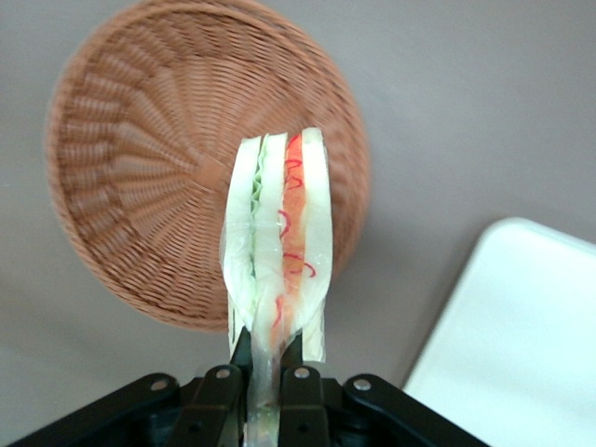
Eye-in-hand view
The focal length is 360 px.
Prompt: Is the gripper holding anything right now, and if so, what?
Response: Yes, it is holding a sandwich in clear wrapping.

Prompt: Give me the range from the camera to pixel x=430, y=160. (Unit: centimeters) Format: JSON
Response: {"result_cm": 34.2}

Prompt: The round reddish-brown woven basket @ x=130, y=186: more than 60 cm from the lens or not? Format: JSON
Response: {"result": false}

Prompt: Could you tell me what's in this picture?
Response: A black gripper has a sandwich in clear wrapping in front of a round woven basket on a grey surface, with a white rounded-corner object off to the right.

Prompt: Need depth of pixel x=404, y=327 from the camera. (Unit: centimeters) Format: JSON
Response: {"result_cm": 38.1}

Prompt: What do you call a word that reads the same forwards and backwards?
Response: A palindrome

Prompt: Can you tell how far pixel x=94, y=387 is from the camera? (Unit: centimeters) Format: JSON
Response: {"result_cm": 44.7}

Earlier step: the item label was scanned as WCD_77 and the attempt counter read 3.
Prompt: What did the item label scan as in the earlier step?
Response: WCD_77

